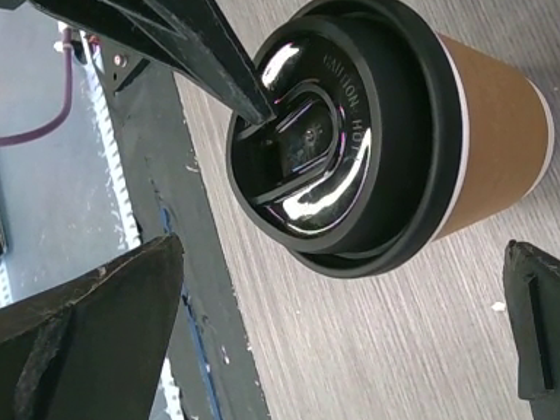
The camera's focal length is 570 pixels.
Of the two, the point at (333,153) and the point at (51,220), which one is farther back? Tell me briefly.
The point at (51,220), by depth.
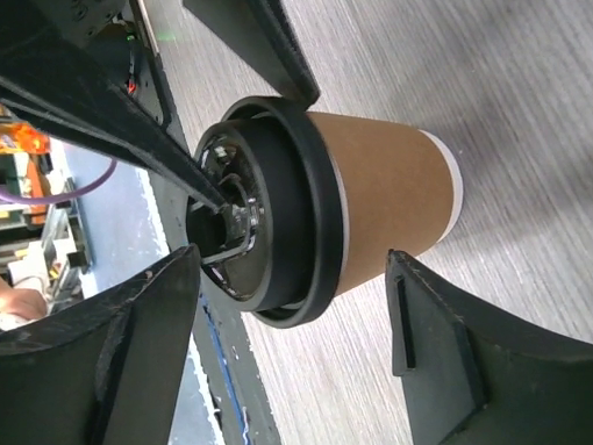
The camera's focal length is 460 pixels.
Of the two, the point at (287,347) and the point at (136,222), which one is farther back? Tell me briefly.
The point at (136,222), by depth.
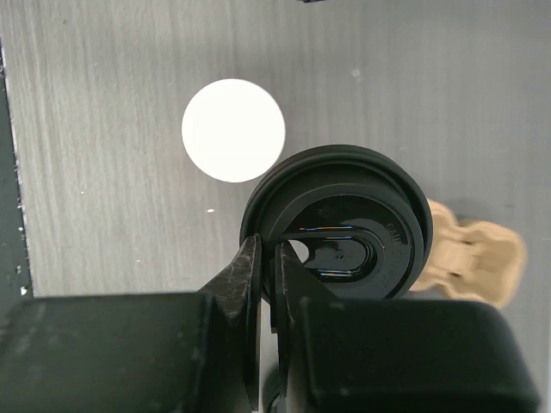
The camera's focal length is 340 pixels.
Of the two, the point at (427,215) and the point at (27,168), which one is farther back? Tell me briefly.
The point at (27,168), by depth.
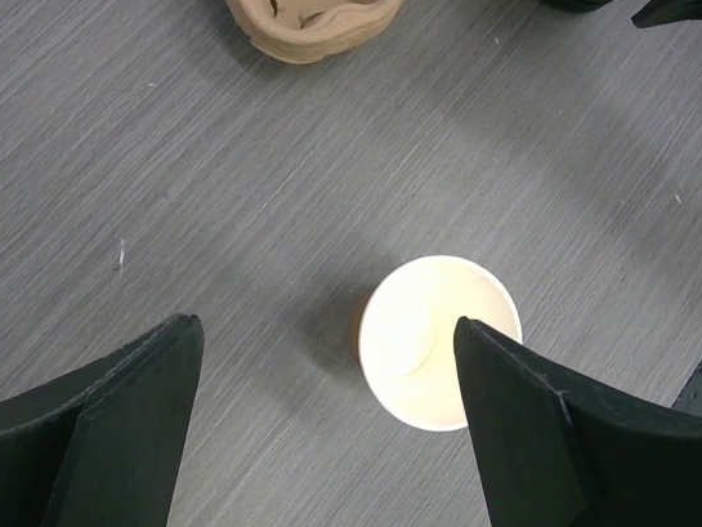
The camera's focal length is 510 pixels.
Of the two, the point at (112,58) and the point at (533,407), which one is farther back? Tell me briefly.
The point at (112,58), by depth.
